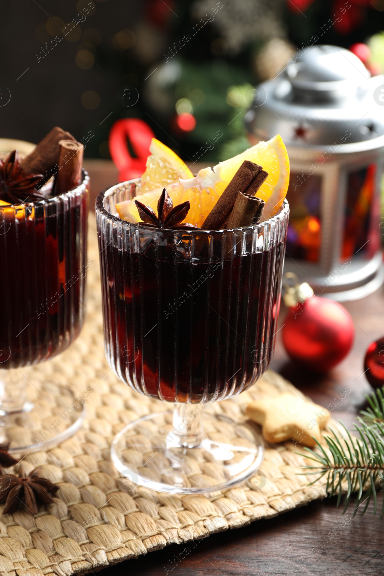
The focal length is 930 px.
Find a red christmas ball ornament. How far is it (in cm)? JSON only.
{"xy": [316, 329], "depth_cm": 50.3}
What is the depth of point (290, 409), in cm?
46.1
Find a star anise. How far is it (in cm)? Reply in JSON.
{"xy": [165, 213], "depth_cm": 39.3}
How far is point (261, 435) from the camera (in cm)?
46.9
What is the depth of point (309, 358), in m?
0.506
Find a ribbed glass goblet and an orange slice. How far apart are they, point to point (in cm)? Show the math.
Ribbed glass goblet: pixel (188, 341), depth: about 39.9 cm
Orange slice: pixel (216, 183), depth: about 40.5 cm
Gap in the image plane: about 6.9 cm
Depth gap = 40.5 - 39.9 = 0.6 cm
Straight-line distance = sqrt(gap in the image plane^2 + depth gap^2) = sqrt(6.9^2 + 0.6^2) = 6.9 cm
